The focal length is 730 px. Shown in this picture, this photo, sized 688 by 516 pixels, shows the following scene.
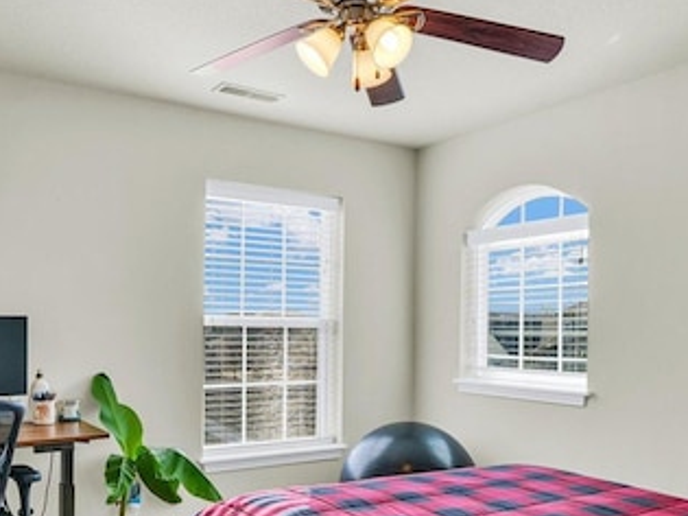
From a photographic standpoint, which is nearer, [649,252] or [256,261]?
[649,252]

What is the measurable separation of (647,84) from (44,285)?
311 cm

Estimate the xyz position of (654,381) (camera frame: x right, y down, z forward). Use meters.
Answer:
(1.48, 0.59, 3.44)

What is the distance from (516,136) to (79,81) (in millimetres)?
2401

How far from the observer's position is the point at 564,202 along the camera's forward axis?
4091 millimetres

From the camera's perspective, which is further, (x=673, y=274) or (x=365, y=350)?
(x=365, y=350)

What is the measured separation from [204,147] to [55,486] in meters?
1.98

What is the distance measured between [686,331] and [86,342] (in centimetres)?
292

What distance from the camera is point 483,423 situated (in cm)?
436

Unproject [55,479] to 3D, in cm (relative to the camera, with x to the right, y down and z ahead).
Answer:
(-145, 112, 359)

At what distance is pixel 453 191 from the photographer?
4.74 meters

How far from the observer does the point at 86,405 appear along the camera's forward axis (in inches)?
145

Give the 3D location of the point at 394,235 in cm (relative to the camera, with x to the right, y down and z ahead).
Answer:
(34, -14, 493)

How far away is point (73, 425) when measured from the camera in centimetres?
338

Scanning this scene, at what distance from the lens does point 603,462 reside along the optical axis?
11.9 ft

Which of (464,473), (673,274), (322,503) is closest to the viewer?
(322,503)

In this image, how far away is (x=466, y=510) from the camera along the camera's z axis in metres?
2.24

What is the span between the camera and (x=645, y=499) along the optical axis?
2.42 metres

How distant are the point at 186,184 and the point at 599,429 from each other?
2568 millimetres

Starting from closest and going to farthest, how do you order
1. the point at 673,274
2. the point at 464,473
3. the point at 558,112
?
the point at 464,473 → the point at 673,274 → the point at 558,112

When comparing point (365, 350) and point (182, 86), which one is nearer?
point (182, 86)

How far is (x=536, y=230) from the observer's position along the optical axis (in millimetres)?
4188

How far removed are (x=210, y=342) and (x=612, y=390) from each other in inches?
86.7
